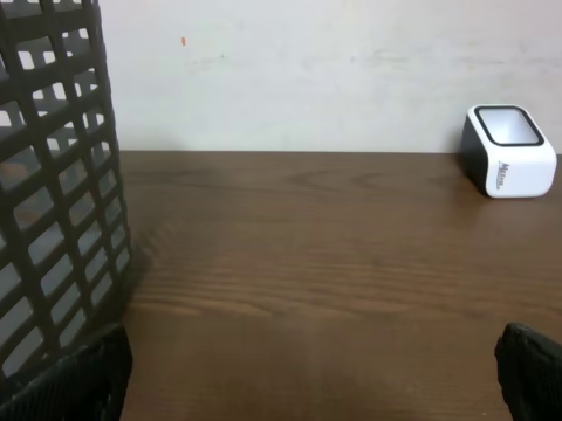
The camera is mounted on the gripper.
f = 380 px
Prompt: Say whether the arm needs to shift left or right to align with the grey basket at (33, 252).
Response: left

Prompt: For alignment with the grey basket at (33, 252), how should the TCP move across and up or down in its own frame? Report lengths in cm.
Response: 14.3 cm left, 3.3 cm down

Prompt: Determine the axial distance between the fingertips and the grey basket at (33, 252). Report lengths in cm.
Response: 9.5 cm

